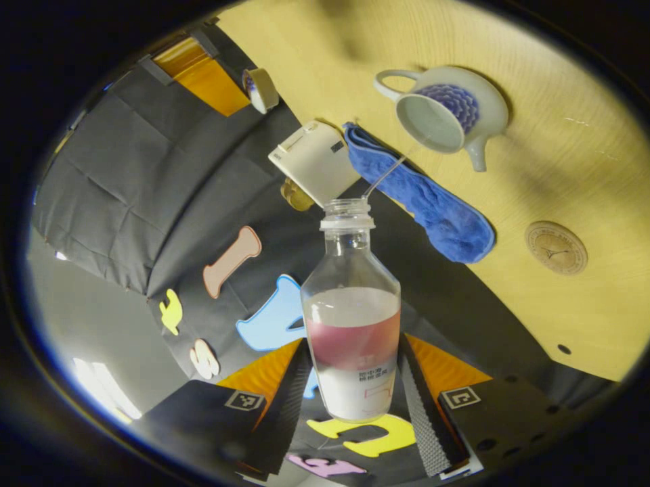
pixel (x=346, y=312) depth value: 0.105 meters.
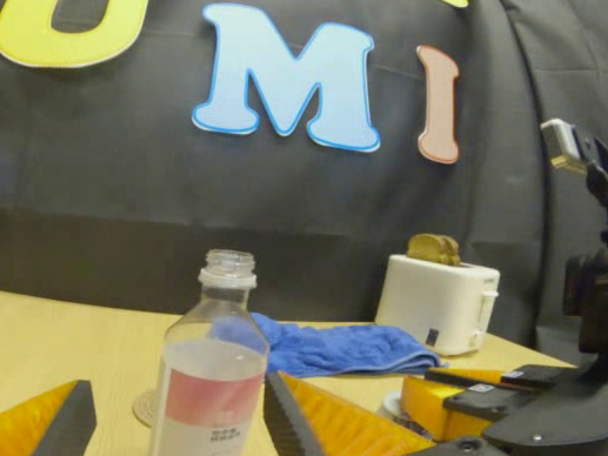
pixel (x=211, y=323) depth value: 0.188 meters.
